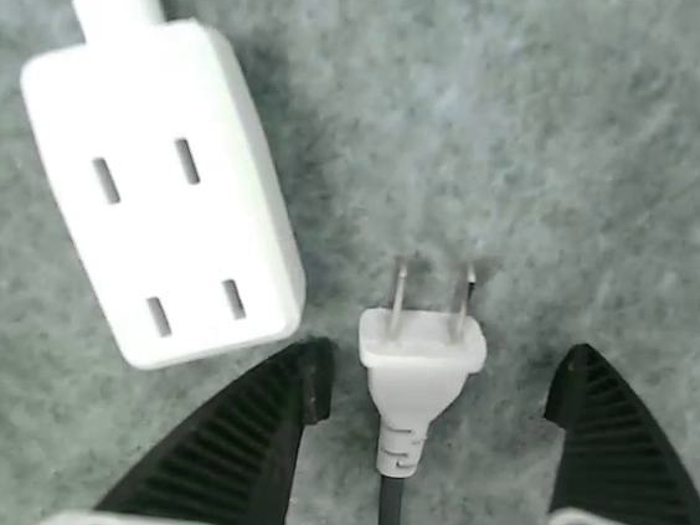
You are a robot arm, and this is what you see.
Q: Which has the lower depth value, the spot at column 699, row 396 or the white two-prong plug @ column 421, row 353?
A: The white two-prong plug @ column 421, row 353.
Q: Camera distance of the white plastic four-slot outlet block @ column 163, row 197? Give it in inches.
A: 3.3 inches.
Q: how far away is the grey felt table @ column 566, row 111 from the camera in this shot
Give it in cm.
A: 10.2 centimeters.
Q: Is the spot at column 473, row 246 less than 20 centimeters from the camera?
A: Yes.
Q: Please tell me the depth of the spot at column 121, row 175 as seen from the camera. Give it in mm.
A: 83 millimeters.
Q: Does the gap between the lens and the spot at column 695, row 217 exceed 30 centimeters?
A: No.
